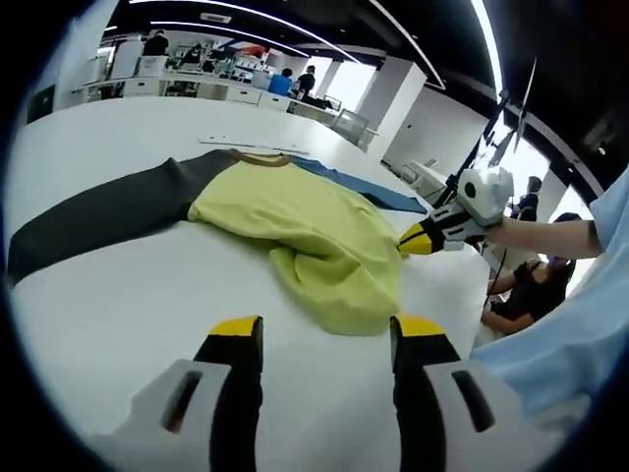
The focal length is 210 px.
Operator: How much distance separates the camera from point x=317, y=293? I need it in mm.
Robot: 185mm
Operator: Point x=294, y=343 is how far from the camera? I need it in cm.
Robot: 14.8cm
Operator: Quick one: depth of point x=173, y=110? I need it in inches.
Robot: 17.2in
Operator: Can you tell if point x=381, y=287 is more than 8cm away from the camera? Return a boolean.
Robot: True
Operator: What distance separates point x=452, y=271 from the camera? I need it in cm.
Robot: 36.9cm
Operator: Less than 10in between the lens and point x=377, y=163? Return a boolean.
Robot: False
